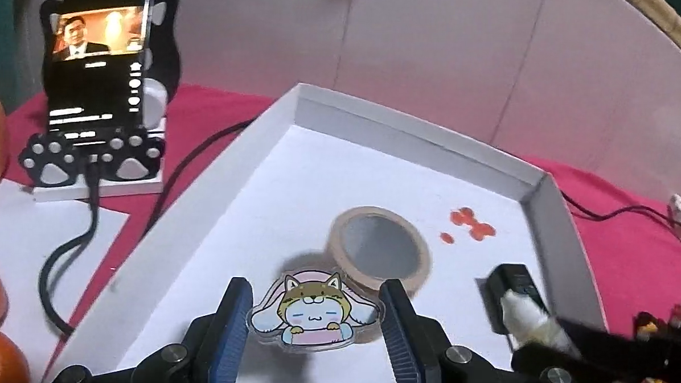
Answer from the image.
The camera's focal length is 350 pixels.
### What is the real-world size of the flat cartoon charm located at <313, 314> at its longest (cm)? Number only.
4.1

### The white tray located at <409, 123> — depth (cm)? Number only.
29.3

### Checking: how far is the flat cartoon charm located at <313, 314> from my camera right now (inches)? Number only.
4.2

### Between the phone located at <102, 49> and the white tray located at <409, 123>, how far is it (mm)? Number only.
252

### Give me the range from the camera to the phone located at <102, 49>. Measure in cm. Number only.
19.2

